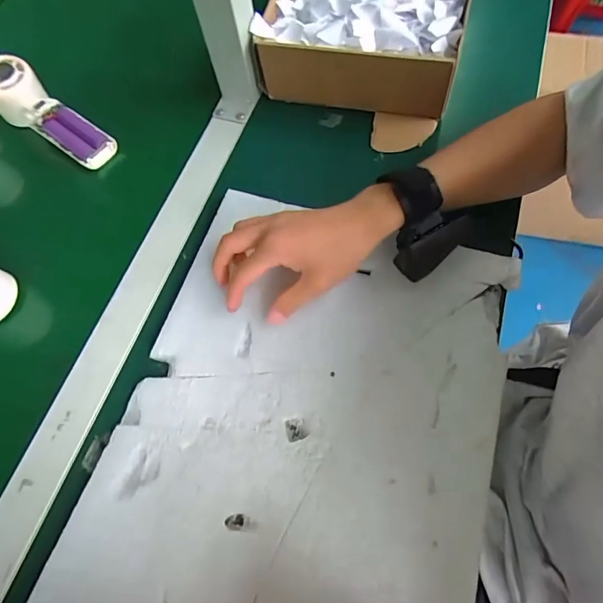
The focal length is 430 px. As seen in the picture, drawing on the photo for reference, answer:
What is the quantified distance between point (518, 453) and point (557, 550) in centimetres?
9.3

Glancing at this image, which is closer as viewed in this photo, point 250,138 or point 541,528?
point 541,528

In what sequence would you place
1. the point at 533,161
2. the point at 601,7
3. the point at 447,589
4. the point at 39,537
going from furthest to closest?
1. the point at 601,7
2. the point at 533,161
3. the point at 39,537
4. the point at 447,589

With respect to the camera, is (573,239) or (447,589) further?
(573,239)

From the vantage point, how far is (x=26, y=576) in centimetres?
32.2

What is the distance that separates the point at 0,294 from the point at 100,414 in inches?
5.83

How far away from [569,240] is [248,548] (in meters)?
1.210

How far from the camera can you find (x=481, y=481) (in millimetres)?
315

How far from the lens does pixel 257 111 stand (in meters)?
0.475

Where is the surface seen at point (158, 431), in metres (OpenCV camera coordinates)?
(-0.111, 0.100, 0.346)

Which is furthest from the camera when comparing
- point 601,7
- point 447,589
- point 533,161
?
point 601,7

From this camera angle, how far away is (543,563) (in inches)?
14.96

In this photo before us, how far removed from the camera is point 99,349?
0.379 m

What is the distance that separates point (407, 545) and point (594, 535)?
0.119 meters

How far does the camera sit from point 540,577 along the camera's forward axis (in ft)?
1.239

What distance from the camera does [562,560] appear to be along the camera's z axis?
1.086ft

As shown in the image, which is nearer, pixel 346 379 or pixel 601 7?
pixel 346 379

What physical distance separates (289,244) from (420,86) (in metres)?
0.224

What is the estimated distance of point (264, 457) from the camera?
13.22 inches

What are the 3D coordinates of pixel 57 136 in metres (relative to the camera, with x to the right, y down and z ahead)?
(-0.264, -0.179, 0.460)

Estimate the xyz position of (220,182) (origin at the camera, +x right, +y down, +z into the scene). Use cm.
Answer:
(-8.2, -12.1, 43.1)

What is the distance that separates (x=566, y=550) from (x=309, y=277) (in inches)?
10.84

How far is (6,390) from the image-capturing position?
1.480ft
